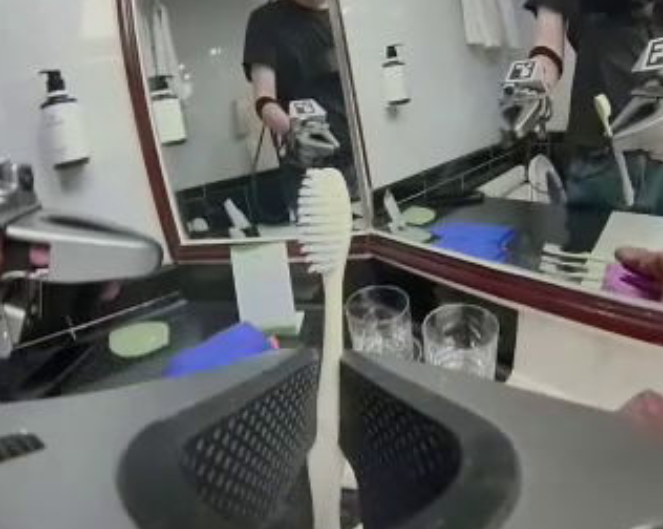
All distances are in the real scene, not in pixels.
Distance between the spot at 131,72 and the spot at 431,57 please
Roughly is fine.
35 inches

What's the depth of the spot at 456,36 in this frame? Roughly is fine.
36 inches

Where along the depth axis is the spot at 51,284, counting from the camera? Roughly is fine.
7 inches

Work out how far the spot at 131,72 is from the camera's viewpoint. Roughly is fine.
17 inches

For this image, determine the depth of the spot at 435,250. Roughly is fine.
15 inches

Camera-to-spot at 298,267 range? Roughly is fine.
21 inches

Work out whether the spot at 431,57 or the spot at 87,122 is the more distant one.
The spot at 431,57

